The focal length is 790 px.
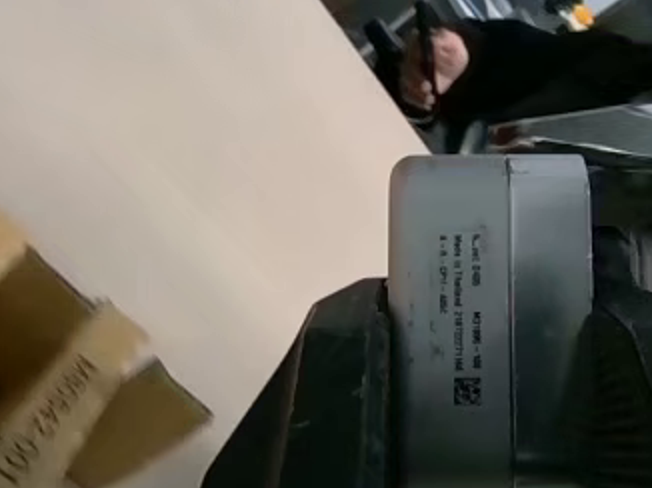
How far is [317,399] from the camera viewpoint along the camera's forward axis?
0.233 feet

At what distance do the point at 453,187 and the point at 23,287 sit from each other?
0.159 meters

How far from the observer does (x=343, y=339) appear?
0.080 metres

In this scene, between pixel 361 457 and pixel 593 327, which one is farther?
pixel 593 327

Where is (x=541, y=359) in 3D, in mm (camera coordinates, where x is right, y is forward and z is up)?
(24, 85, -13)

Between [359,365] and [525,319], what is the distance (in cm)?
2.2

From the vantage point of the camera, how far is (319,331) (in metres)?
0.083

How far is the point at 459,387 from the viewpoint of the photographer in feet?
0.282

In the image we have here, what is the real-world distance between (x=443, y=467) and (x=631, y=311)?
0.026 meters

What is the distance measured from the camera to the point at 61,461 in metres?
0.196

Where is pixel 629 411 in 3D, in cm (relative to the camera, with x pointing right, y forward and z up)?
(2.9, 7.2, -1.6)

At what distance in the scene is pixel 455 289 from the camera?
8.9 centimetres

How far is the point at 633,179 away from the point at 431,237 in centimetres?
5.4

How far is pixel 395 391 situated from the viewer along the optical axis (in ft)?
0.286

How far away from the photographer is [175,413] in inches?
8.98

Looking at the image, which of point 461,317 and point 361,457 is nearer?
point 361,457

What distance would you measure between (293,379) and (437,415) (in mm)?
19

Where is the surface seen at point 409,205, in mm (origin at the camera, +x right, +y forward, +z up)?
(10, 93, 5)

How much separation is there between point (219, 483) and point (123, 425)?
175mm

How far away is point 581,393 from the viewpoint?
0.084 m
